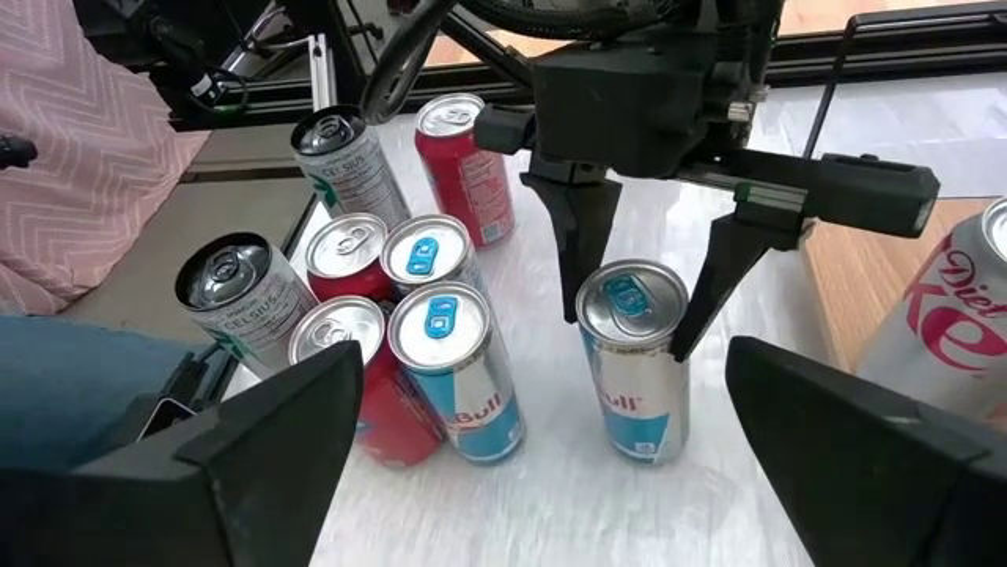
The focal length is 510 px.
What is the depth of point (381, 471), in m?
0.352
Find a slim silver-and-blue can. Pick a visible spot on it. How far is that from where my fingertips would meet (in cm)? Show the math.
Where the fingertips would meet: pixel (547, 369), depth ≈ 10.9 cm
Slim silver-and-blue can: pixel (634, 363), depth ≈ 23.8 cm
Ahead = object depth - fingertip depth = 23.8 - 10.9 = 12.9 cm
Right of the fingertips ≈ 5.3 cm
Down from the fingertips ≈ 1.9 cm
Distance = √(ahead² + right² + down²) = √(12.9² + 5.3² + 1.9²) = 14.1 cm
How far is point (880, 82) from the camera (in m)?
0.506
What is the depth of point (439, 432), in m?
0.338
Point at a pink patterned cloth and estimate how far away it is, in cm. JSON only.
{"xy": [79, 142], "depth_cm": 177.0}
